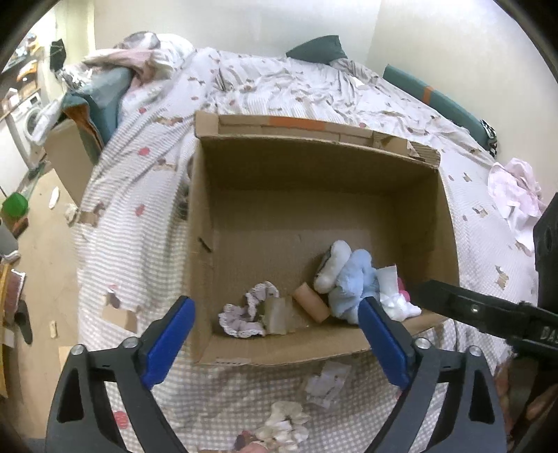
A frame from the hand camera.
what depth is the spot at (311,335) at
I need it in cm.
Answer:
20.3
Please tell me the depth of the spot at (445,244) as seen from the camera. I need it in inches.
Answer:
8.0
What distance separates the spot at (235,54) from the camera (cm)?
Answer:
92.4
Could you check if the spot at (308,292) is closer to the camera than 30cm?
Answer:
Yes.
